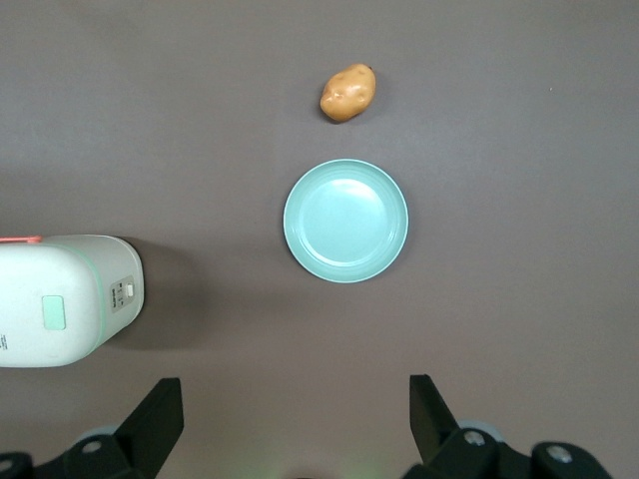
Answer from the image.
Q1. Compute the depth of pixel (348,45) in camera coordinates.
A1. That's 60.2 cm.

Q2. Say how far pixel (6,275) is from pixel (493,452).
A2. Roughly 57.4 cm.

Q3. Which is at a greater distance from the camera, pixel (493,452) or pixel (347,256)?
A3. It would be pixel (347,256).

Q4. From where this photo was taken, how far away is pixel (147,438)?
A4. I'd say 11.1 cm.

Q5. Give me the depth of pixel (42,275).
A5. Approximately 46.9 cm.

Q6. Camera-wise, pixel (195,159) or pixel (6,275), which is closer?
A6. The closer one is pixel (6,275).

